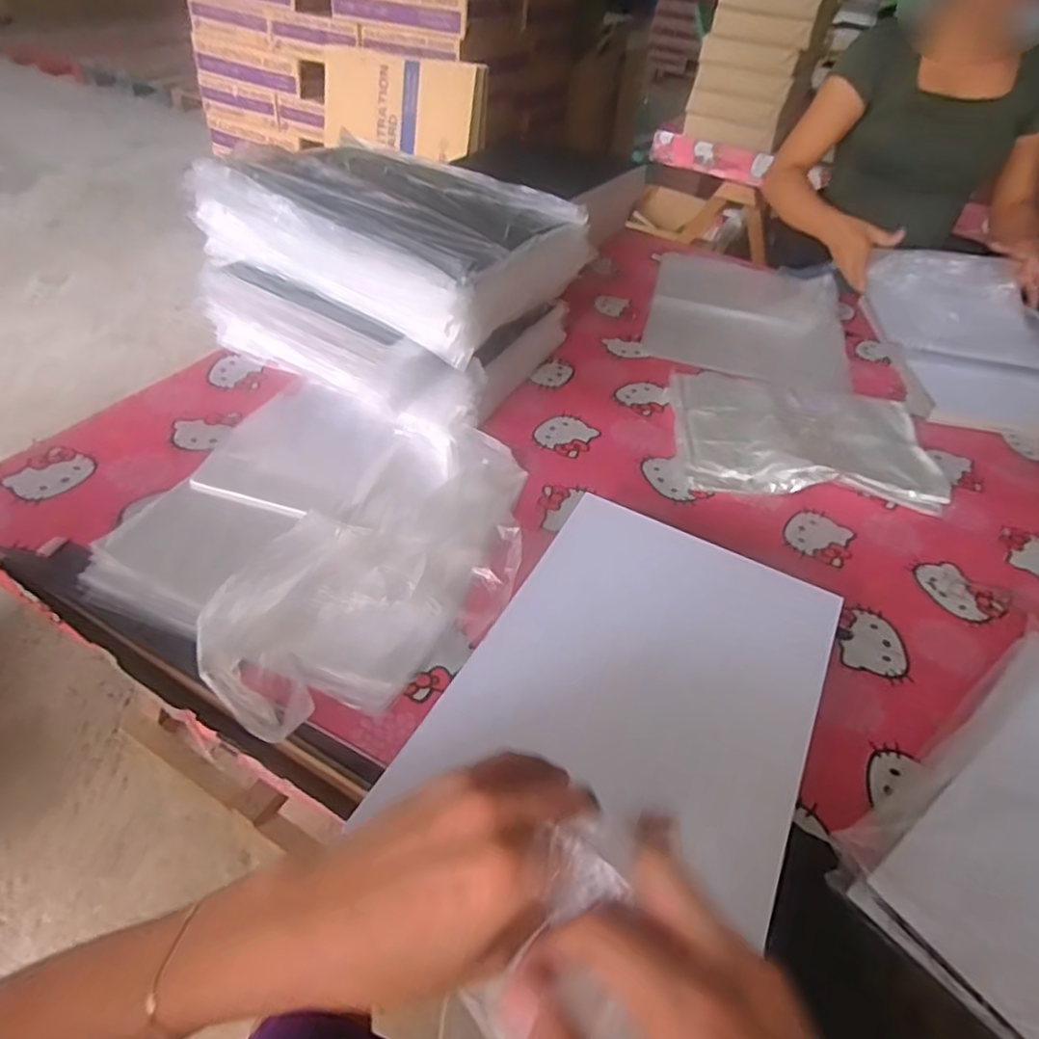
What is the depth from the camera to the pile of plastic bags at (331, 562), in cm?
67.5
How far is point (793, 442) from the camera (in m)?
0.858
